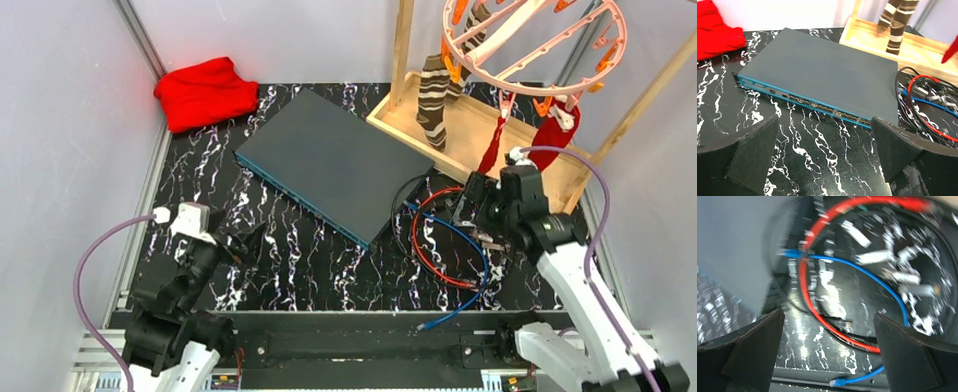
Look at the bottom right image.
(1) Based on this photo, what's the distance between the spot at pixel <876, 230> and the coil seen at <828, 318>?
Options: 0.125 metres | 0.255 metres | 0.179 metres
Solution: 0.179 metres
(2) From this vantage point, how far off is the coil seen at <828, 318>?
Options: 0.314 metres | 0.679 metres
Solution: 0.314 metres
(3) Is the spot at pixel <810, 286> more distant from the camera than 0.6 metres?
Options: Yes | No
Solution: No
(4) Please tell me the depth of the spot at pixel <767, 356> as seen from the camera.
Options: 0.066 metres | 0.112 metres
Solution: 0.112 metres
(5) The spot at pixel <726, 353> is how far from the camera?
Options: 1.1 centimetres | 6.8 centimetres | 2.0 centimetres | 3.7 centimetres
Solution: 6.8 centimetres
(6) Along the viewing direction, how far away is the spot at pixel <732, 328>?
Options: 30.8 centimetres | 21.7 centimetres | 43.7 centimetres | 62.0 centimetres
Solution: 43.7 centimetres
